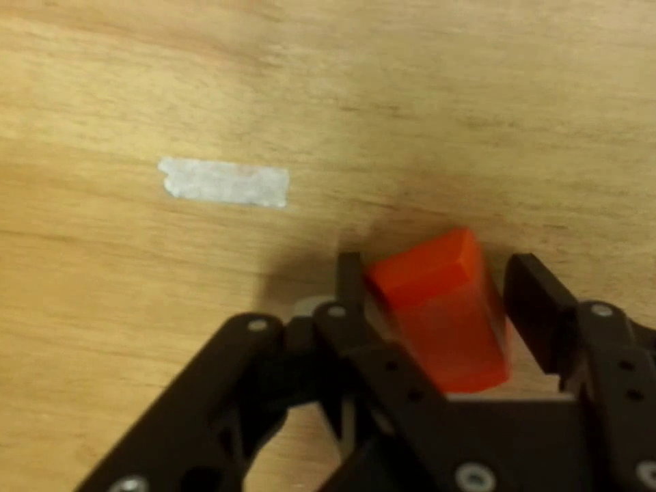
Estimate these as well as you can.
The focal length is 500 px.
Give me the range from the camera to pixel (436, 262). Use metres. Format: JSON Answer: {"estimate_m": 0.14}
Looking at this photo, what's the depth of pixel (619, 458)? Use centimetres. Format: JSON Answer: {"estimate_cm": 7}
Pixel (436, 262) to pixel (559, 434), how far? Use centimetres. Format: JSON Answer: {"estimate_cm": 7}
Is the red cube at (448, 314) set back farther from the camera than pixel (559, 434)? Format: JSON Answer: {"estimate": true}
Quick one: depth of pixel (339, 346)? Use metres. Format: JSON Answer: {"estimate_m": 0.11}
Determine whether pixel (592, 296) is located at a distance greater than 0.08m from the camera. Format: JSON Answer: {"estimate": true}
